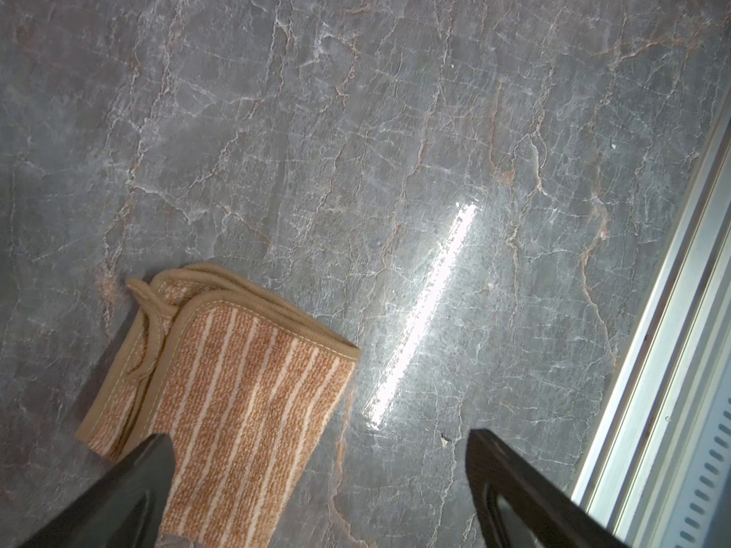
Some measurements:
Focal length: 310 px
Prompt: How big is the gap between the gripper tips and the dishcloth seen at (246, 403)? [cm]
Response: 10.6

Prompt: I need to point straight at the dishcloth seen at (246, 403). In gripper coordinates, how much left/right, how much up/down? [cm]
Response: left 4.5 / down 6.4

